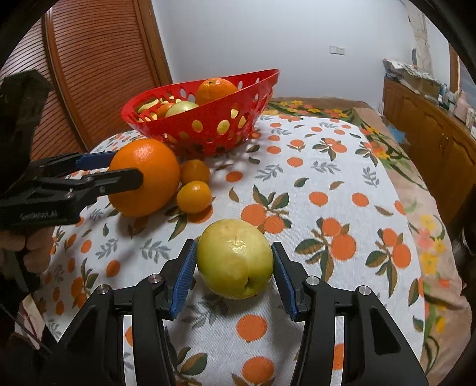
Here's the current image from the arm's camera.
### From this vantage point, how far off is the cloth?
193 mm.

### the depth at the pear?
94 mm.

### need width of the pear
46 mm.

